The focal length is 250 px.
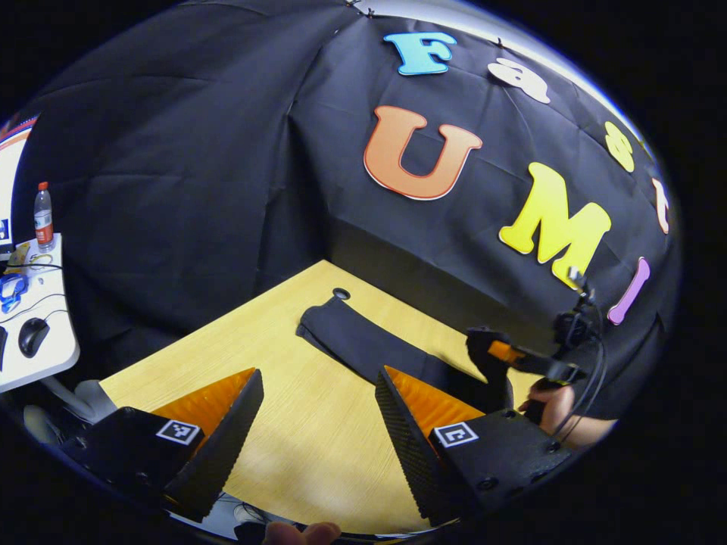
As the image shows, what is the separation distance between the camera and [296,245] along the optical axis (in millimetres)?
841

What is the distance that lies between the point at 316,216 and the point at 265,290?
0.41 meters

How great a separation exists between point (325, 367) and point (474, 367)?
46.6 cm

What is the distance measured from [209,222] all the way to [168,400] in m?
0.62

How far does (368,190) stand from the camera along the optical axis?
666 millimetres

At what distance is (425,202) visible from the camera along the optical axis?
63.6cm

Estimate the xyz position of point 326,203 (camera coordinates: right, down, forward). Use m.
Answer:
(-0.108, -0.241, 0.715)

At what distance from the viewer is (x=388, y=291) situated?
799 millimetres

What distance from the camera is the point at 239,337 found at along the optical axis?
0.40m

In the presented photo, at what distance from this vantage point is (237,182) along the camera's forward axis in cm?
63.7

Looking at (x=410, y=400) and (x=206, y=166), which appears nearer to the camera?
(x=410, y=400)

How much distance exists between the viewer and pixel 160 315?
0.64m

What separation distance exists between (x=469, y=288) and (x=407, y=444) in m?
0.67

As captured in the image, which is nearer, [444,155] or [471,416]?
[471,416]

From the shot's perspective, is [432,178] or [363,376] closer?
[363,376]

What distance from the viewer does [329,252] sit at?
810mm

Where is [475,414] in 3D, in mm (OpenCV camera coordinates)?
(58, 76, 89)
